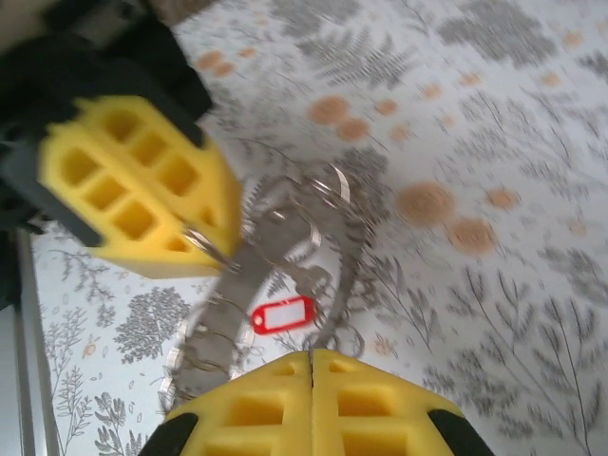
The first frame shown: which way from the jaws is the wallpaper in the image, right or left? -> right
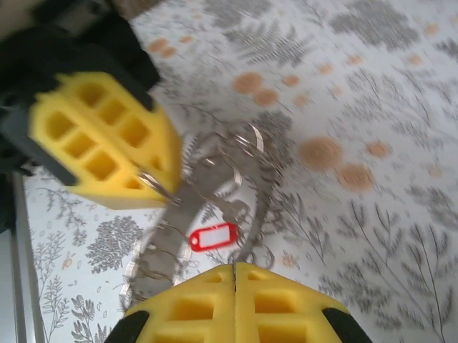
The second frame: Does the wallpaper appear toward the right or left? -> right
